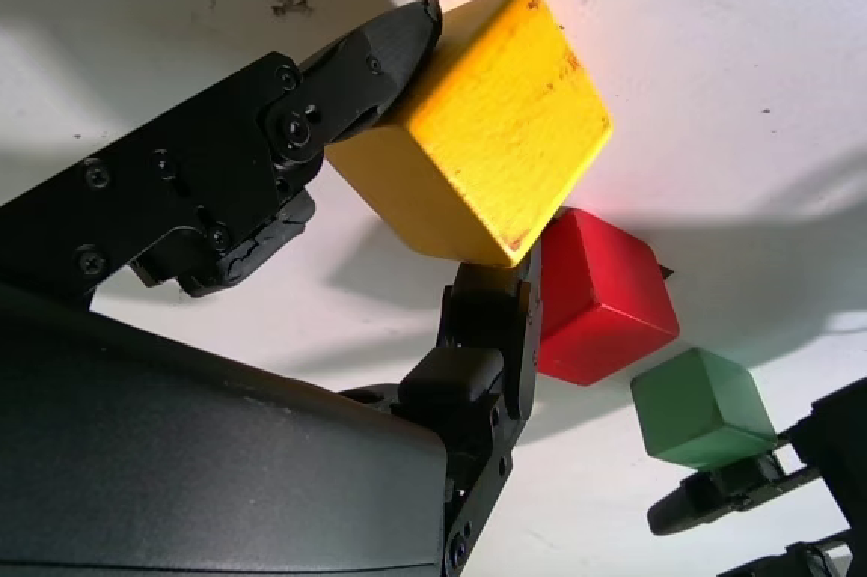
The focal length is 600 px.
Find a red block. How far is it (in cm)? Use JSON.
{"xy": [599, 302], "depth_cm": 20.0}
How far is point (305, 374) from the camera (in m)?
0.33
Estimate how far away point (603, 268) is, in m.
0.21
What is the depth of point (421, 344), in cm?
30.3
